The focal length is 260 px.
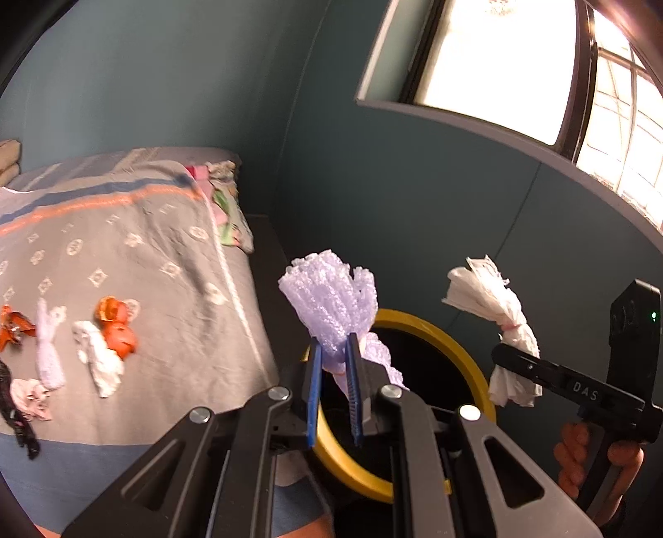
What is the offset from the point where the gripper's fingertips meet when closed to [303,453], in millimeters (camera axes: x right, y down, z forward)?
(-31, 165, 115)

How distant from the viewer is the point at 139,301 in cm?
32.8

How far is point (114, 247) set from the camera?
14.96 inches

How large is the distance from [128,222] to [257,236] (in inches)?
41.69

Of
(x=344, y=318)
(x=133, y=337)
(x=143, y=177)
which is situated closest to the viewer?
(x=344, y=318)

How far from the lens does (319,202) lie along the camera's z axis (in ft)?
3.299

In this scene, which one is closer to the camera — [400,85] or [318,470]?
[318,470]

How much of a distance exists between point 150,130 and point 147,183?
0.961m

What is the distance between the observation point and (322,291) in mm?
119

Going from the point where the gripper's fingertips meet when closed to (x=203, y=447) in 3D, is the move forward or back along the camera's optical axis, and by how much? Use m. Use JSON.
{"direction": "back", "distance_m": 0.079}

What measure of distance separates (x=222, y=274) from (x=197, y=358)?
7.19 inches

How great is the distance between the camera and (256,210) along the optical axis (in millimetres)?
1702

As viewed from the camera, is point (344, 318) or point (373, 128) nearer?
point (344, 318)

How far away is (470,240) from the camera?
1.373 ft

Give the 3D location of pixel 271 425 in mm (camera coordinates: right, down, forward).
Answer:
(-17, 42, 63)

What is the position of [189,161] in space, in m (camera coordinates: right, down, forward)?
(-0.699, -0.594, 1.017)

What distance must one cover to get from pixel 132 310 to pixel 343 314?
0.377 meters

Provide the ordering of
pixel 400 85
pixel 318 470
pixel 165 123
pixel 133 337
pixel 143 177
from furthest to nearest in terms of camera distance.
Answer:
pixel 165 123, pixel 400 85, pixel 143 177, pixel 133 337, pixel 318 470

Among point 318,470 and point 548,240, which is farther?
point 548,240

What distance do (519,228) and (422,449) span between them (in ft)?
1.353

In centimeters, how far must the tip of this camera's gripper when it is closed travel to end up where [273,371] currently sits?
24.1

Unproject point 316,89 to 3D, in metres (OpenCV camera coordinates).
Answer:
(-0.073, -0.971, 1.017)

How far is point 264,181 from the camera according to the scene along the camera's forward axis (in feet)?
5.213

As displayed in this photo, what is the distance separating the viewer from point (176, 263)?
41.5 centimetres

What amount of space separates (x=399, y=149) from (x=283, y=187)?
40.67 inches

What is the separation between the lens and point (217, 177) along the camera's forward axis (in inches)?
30.90

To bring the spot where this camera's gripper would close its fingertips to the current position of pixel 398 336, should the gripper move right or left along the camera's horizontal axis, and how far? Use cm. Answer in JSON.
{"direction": "right", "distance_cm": 10.2}
